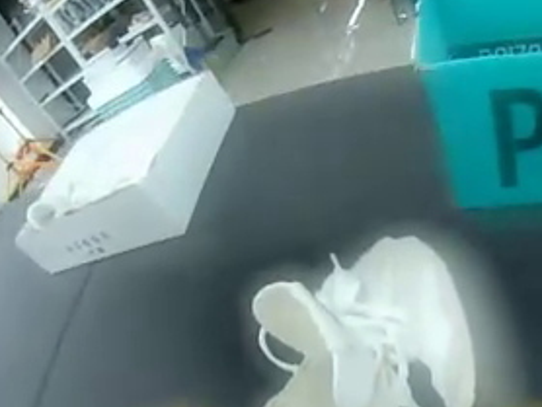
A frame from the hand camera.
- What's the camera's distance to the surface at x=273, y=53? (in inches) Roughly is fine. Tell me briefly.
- From where the picture was taken, the surface at x=273, y=53 is about 123 inches away.
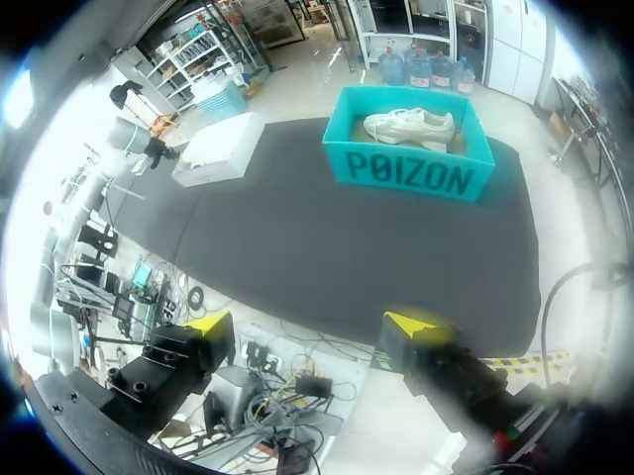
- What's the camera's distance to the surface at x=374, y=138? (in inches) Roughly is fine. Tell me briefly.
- From where the picture was taken, the surface at x=374, y=138 is about 22 inches away.
